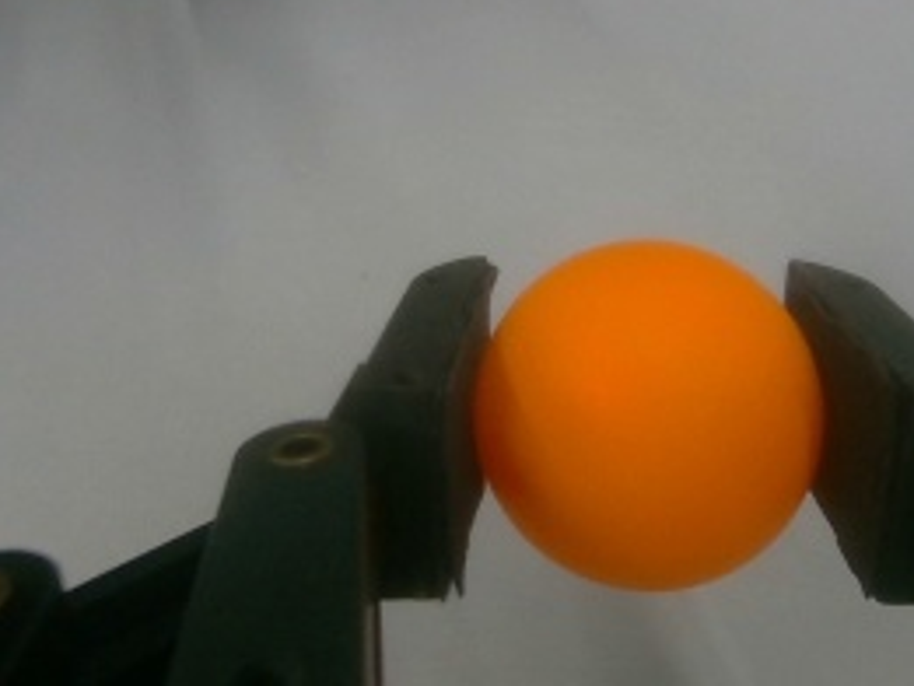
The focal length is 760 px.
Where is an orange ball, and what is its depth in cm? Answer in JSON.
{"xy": [646, 393], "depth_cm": 7.6}
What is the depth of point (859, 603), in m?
0.15
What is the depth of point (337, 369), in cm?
18.3
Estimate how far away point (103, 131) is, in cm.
23.3
